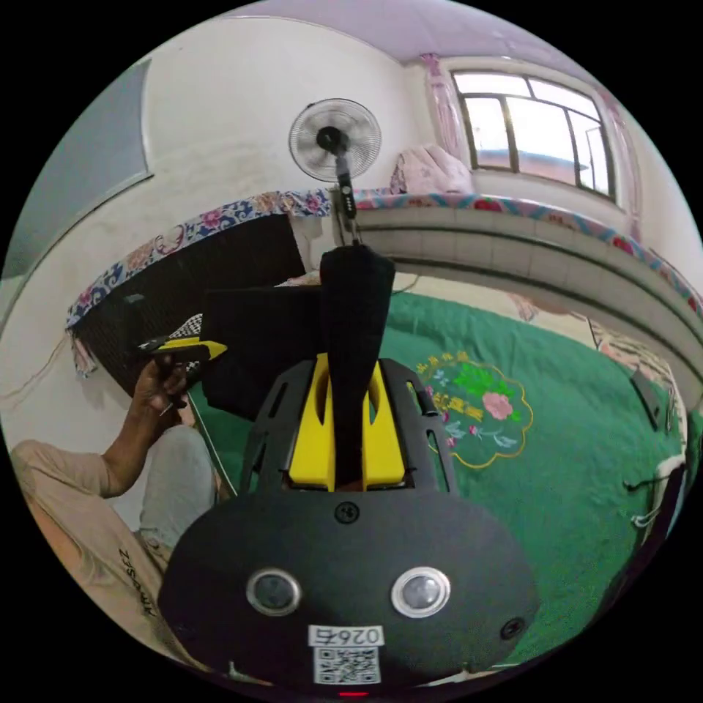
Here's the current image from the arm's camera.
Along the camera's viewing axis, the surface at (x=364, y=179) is 152.5 centimeters out.
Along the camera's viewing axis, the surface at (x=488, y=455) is 27.2 centimeters out.
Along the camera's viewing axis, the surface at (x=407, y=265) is 131.4 centimeters out.
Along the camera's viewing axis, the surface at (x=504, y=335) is 45.3 centimeters out.
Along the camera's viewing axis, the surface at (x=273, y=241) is 105.1 centimeters out.
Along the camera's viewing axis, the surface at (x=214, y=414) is 44.1 centimeters out.
